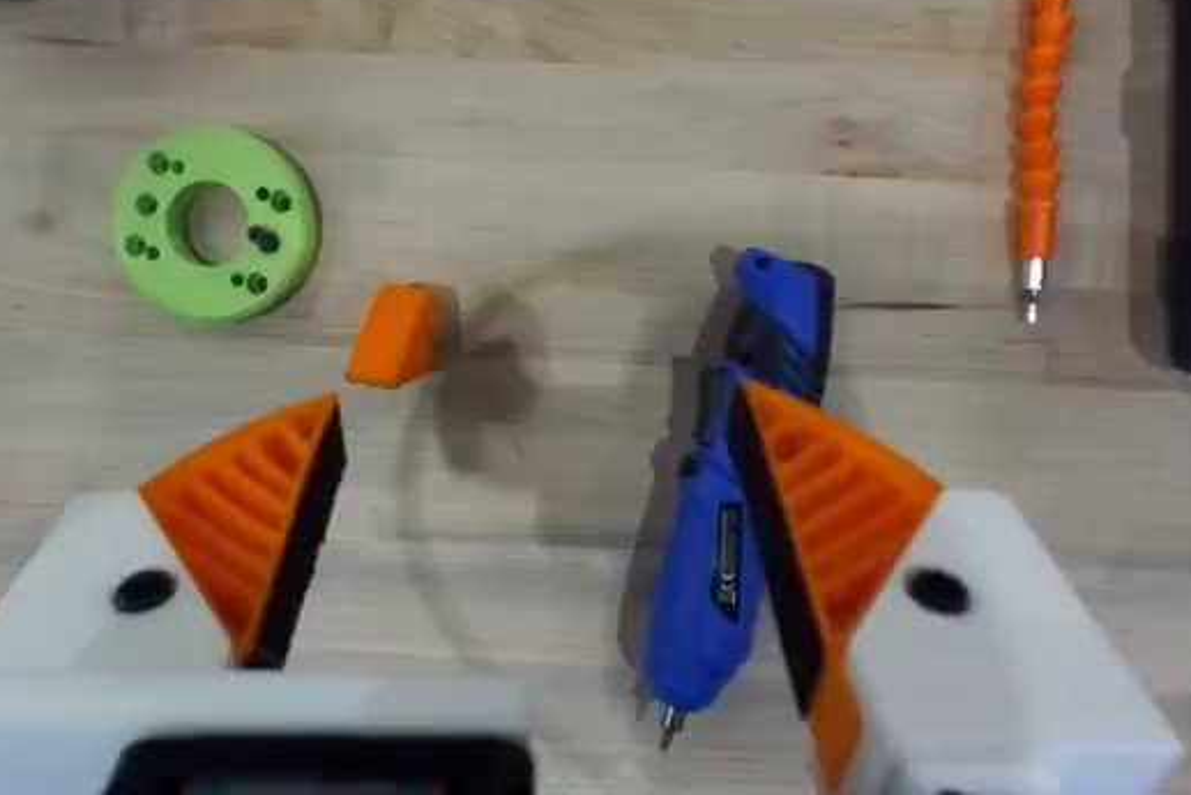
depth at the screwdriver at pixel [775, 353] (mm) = 358
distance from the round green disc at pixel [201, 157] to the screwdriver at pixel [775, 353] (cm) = 26.5
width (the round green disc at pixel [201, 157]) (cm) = 9.0
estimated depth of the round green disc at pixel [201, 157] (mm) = 375
